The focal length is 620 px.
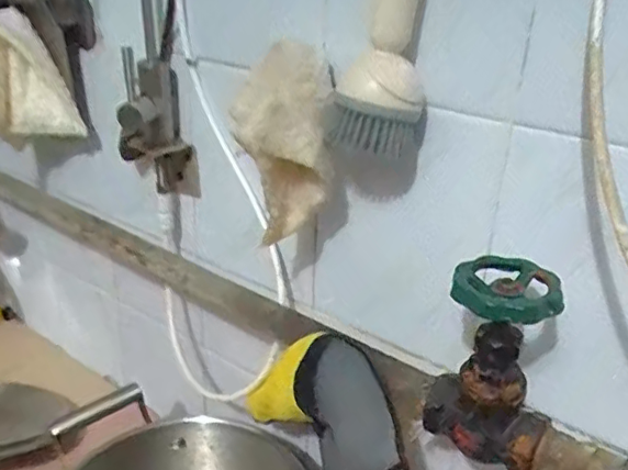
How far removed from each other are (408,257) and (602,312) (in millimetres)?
139

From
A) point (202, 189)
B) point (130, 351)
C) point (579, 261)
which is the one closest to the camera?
point (579, 261)

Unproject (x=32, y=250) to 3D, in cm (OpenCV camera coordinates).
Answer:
(-38.3, 2.2, 84.5)

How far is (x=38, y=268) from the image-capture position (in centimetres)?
88.0

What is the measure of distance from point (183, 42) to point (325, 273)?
229 millimetres

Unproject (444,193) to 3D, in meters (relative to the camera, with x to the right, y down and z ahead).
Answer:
(0.090, -0.029, 0.432)

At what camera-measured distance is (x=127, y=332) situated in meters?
0.90

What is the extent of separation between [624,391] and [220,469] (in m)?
0.38

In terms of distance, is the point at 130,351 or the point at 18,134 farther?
the point at 130,351

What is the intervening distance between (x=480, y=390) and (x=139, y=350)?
67.4 centimetres

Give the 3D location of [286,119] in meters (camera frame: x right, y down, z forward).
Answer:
(-0.018, -0.075, 0.401)

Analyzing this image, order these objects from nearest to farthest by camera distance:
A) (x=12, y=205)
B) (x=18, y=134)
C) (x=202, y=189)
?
(x=202, y=189) < (x=18, y=134) < (x=12, y=205)

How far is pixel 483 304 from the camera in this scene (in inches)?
13.08

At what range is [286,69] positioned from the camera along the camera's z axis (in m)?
0.41

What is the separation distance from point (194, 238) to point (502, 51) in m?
0.36

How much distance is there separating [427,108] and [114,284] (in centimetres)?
55.8

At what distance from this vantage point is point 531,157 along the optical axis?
1.268 ft

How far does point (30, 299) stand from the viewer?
0.94m

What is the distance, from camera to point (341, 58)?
46.2 cm

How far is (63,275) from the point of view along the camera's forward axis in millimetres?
851

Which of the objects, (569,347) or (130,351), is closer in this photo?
(569,347)

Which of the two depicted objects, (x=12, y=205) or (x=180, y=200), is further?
(x=12, y=205)

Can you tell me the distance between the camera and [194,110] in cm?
56.3
